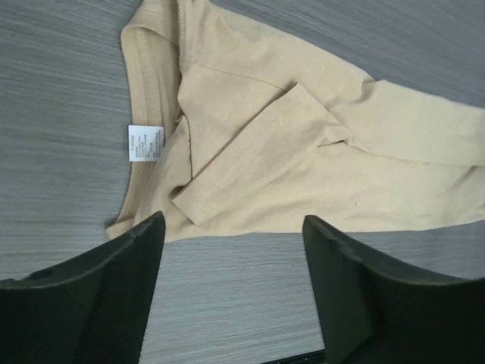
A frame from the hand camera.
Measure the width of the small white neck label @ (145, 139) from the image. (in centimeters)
Just about 2.9 cm.

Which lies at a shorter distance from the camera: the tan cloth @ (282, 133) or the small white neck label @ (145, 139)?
It looks like the small white neck label is nearer.

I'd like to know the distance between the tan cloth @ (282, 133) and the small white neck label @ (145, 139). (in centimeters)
The distance is about 14.4 cm.

